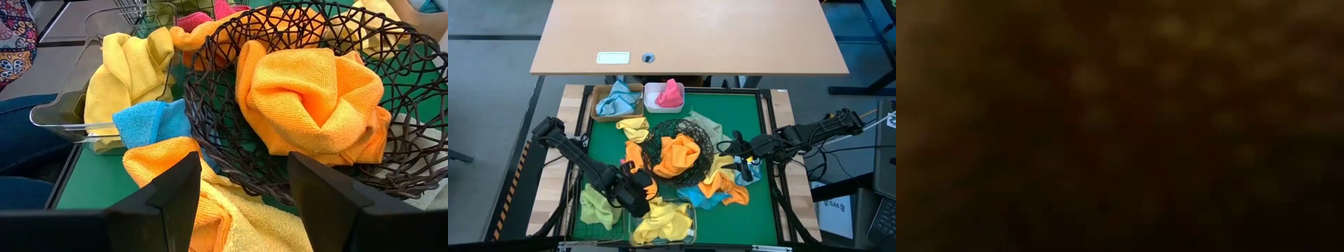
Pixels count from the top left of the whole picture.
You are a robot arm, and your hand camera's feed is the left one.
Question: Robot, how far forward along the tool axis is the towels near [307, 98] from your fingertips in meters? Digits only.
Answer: 0.148

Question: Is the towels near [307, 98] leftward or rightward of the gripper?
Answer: right

